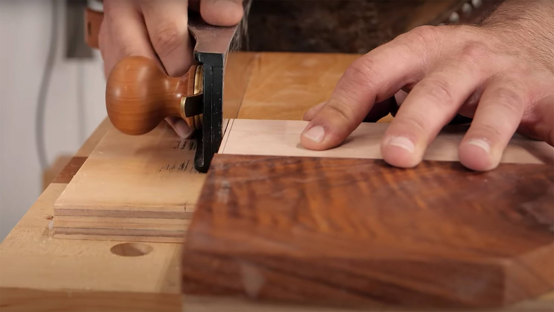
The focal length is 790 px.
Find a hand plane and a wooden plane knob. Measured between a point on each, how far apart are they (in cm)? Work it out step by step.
Hand plane: at (175, 94), depth ~ 46.7 cm
Wooden plane knob: at (145, 95), depth ~ 45.9 cm
Offset across the image ~ 1.6 cm
Depth offset = 46.7 - 45.9 = 0.8 cm
Total distance = sqrt(offset across the image**2 + depth offset**2) = sqrt(1.6**2 + 0.8**2) = 1.8 cm
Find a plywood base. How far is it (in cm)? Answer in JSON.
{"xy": [131, 189], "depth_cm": 44.6}
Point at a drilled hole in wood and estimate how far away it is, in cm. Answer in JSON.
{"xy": [131, 249], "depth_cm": 42.8}
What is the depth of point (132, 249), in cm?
42.8
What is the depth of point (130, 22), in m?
0.55
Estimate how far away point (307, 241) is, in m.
0.34
